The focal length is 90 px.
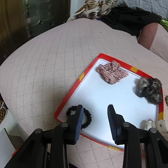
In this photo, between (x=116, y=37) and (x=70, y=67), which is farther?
(x=116, y=37)

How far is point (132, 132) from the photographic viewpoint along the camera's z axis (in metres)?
0.062

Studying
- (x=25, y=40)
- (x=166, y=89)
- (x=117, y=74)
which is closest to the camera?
(x=117, y=74)

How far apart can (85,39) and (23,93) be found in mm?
369

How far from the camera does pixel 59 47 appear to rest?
14.68 inches

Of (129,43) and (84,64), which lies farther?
(129,43)

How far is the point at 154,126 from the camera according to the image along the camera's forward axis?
6.05 inches

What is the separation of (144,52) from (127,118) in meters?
0.431

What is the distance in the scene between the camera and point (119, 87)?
0.255 meters

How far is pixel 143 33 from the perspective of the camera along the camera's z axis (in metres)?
0.473

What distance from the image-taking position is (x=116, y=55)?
1.195 feet

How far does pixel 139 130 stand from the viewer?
66 millimetres

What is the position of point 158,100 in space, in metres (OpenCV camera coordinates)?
(0.219, 0.049, 0.199)

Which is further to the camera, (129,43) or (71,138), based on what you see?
(129,43)

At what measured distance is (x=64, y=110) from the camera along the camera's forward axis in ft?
0.669

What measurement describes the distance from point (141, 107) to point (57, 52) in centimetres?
36.3

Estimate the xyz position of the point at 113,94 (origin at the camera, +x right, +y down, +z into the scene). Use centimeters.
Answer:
(8.0, 3.0, 24.0)

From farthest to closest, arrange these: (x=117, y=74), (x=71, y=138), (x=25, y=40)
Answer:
(x=25, y=40) → (x=117, y=74) → (x=71, y=138)

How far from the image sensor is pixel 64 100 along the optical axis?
199 millimetres

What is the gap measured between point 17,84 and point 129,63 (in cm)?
43.8

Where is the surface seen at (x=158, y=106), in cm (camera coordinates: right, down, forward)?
(23.7, 7.6, 21.7)

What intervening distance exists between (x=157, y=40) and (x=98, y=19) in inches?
19.55

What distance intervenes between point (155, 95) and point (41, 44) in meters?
0.517
